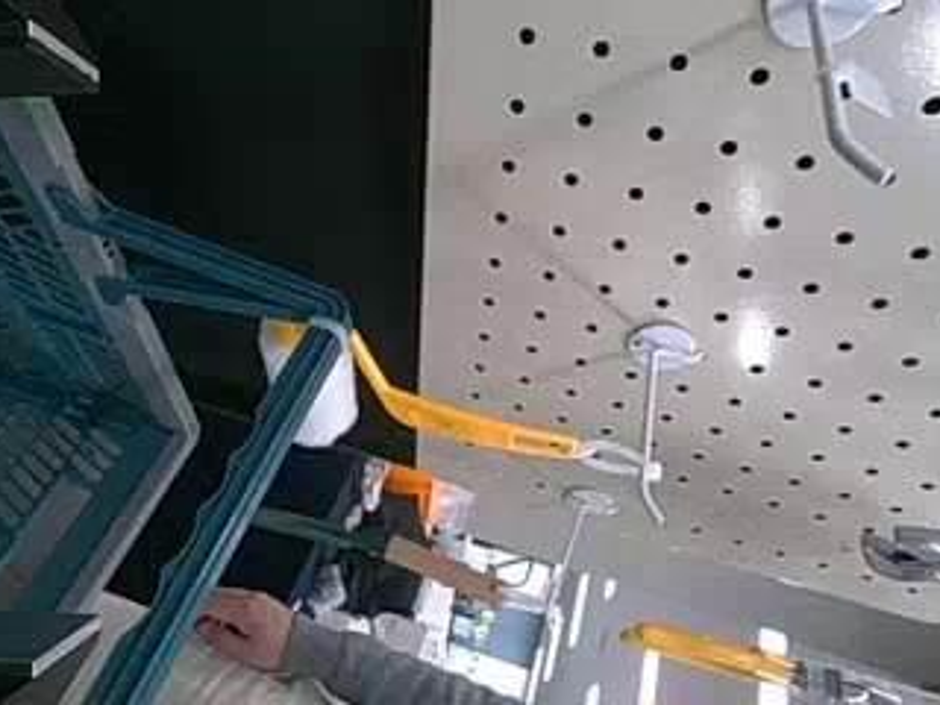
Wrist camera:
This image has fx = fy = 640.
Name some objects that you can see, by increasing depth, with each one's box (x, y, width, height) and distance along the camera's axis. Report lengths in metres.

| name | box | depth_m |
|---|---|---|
| orange plastic object | [279, 323, 303, 135] | 0.305 |
| yellow handled brush | [261, 320, 441, 206] | 0.337 |
| orange plastic object | [620, 623, 179, 61] | 0.392 |

